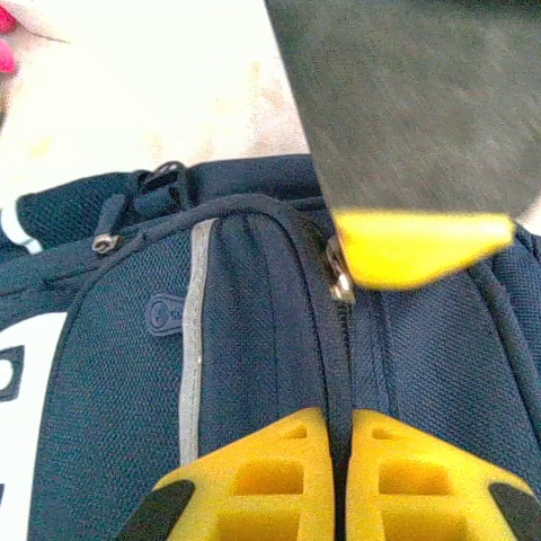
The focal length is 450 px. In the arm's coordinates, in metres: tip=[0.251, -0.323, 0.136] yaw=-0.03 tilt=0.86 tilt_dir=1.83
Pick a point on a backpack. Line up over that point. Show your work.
Backpack: at (162, 318)
Going straight down, the gripper lands at: (423, 438)
Error right in the image: about -0.072 m
Error up in the image: about 0.038 m
Image right, in the arm's axes = (cos(yaw), sin(yaw)) = (cos(-0.03), sin(-0.03)) = (1.000, -0.030)
Image up, in the arm's axes = (-sin(yaw), cos(yaw)) = (0.030, 1.000)
Move = error right * image right + error up * image up = -0.072 * (1.000, -0.030) + 0.038 * (0.030, 1.000) = (-0.071, 0.040) m
Goal = tip + move = (0.251, -0.323) + (-0.071, 0.040) = (0.180, -0.283) m
Length of the move = sqrt((-0.071)^2 + 0.040^2) = 0.081 m
Already lined up (within 0.02 m)? 0.081 >= 0.02, so no
